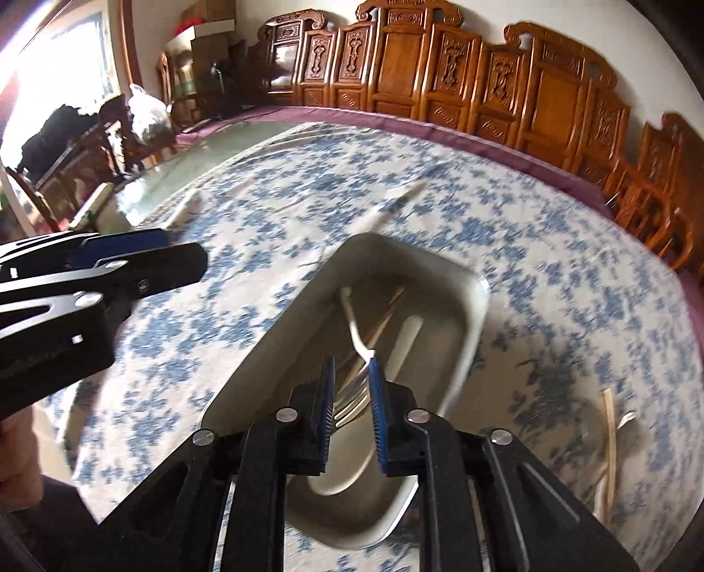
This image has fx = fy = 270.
(1) Compute the depth of the spot at (395,321) in camera coordinates. Reply in plain English.
Solution: Maybe 23.1cm.
(2) Compute the depth of the metal tray located at (478,304) in camera coordinates. Reply in plain English.
Solution: Maybe 19.3cm.
(3) Compute the depth of the spot at (556,141) in camera coordinates. Reply in plain English.
Solution: Maybe 72.3cm.
(4) Compute the depth of the white-handled fork located at (354,332) in camera coordinates. Reply in plain English.
Solution: Maybe 22.2cm.
(5) Compute the depth of the spot at (201,387) in camera coordinates. Reply in plain English.
Solution: Maybe 19.5cm.
(6) Compute the depth of the spot at (450,127) in camera coordinates. Reply in plain English.
Solution: Maybe 95.7cm.
(7) Tell me how far it is between the spot at (370,71) and the metal tray located at (478,304). Reply in plain English.
Solution: About 132.2cm, straight-line.
